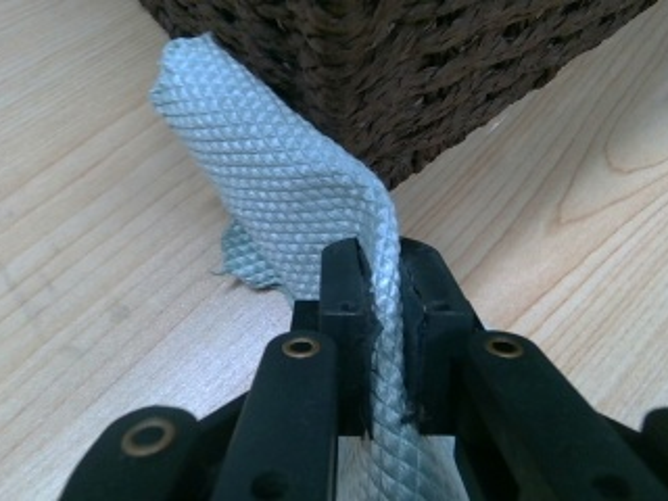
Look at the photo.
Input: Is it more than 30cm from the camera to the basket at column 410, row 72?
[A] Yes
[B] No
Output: [B] No
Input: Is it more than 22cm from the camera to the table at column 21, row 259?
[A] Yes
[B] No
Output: [B] No
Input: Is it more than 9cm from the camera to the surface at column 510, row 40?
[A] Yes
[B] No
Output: [A] Yes
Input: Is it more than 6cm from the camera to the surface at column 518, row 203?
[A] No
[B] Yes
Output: [B] Yes
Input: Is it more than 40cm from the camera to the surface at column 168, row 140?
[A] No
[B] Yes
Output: [A] No
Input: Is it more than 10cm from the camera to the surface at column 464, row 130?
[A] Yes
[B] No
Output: [A] Yes
